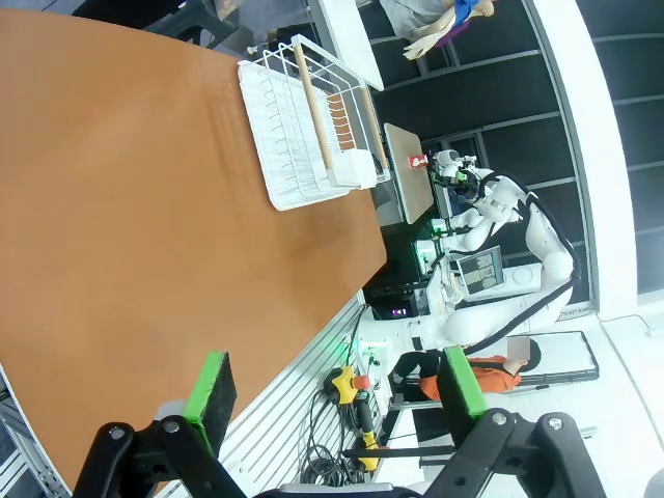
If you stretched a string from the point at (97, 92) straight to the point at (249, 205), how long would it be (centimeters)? about 32 cm
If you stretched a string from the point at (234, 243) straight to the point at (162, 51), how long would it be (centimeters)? about 33 cm
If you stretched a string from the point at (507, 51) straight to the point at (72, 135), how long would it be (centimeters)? about 516 cm
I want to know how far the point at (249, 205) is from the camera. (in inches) about 25 in
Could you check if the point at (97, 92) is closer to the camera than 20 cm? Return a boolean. false
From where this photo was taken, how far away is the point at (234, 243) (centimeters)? about 58 cm
